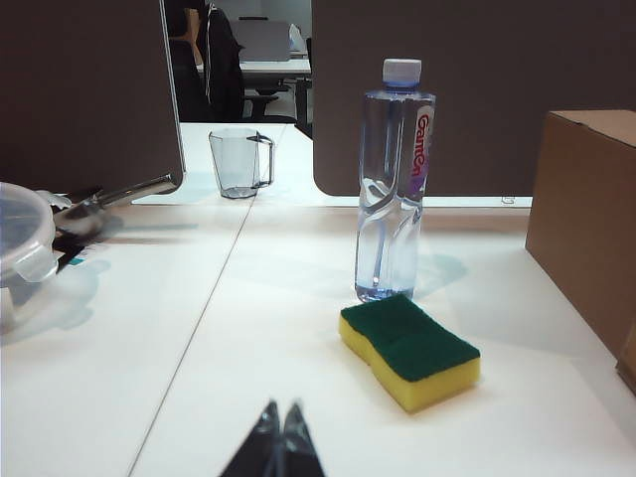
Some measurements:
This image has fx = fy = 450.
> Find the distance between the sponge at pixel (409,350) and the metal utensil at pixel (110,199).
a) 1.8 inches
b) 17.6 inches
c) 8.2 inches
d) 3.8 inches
b) 17.6 inches
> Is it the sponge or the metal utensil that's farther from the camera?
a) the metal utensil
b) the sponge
a) the metal utensil
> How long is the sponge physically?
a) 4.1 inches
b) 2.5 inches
a) 4.1 inches
